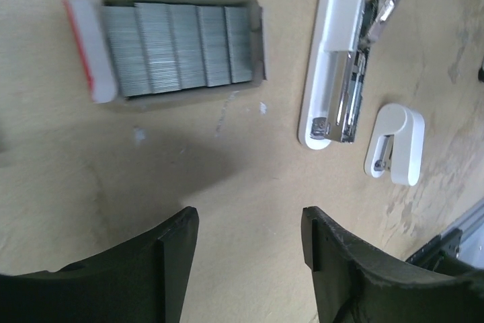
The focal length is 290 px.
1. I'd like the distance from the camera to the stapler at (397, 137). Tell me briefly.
The stapler at (397, 137) appears at a camera distance of 23.5 cm.
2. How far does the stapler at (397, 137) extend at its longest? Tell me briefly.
The actual length of the stapler at (397, 137) is close to 5.7 cm.
